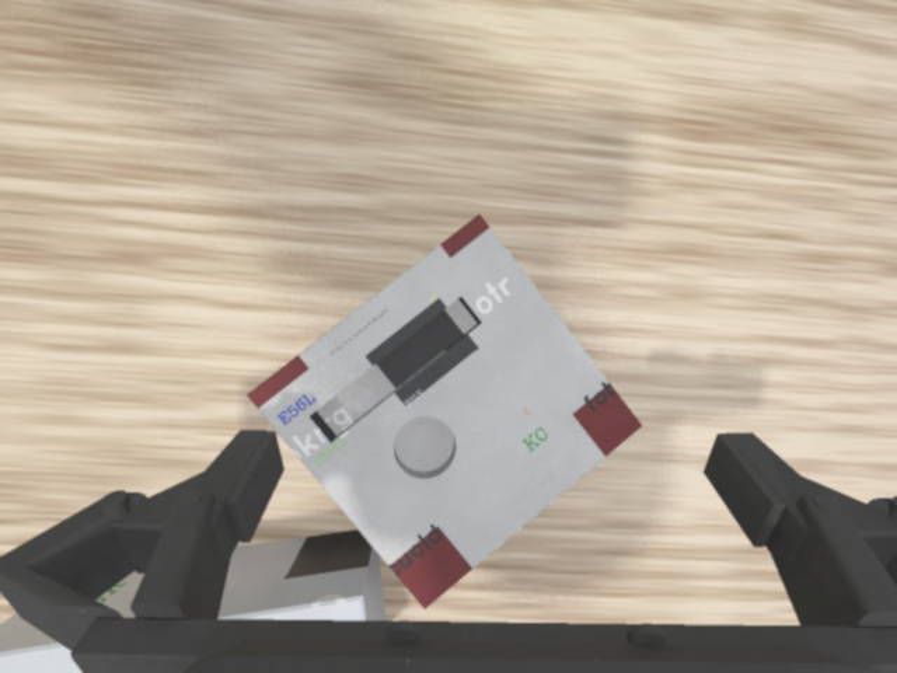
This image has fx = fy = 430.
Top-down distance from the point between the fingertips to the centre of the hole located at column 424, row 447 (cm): 2
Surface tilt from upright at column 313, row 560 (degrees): 0
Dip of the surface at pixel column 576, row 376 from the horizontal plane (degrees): 0
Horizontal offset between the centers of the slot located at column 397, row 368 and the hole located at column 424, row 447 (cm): 3
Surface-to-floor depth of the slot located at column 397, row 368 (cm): 1
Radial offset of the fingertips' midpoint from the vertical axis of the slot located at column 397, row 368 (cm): 3
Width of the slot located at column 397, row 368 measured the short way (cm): 1
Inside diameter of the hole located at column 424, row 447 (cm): 2
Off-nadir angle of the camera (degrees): 5
